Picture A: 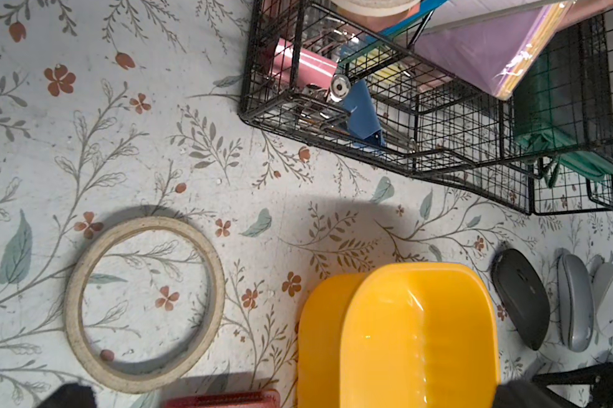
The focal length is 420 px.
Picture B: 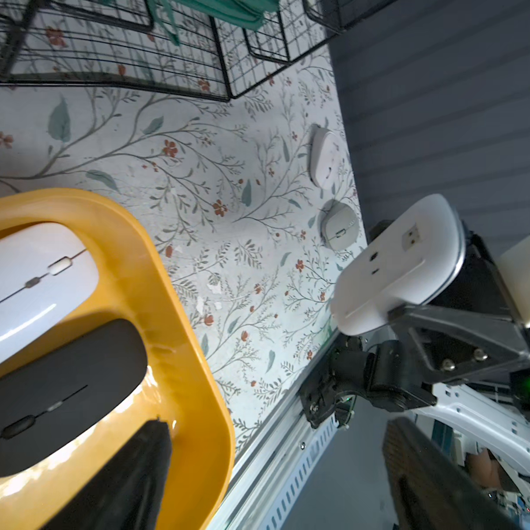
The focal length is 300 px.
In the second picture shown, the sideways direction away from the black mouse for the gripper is right.
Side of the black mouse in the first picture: right.
